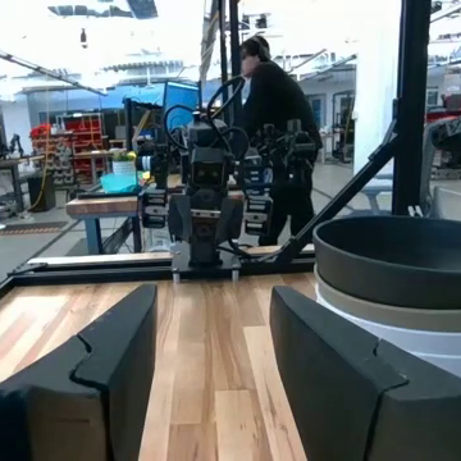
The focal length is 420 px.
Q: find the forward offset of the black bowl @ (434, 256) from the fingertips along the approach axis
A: Estimated 22.0 centimeters.
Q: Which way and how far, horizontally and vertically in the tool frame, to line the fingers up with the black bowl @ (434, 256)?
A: Move the gripper 19.8 centimeters to the right and 7.9 centimeters down.
